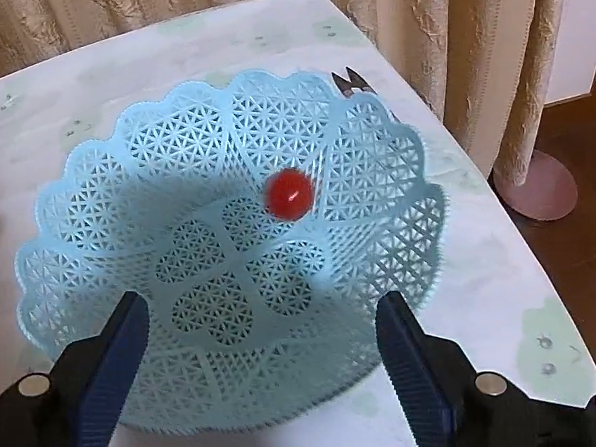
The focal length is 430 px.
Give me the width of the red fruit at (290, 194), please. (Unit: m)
0.030
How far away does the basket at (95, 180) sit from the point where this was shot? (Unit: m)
0.254
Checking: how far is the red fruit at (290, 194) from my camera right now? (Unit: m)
0.239
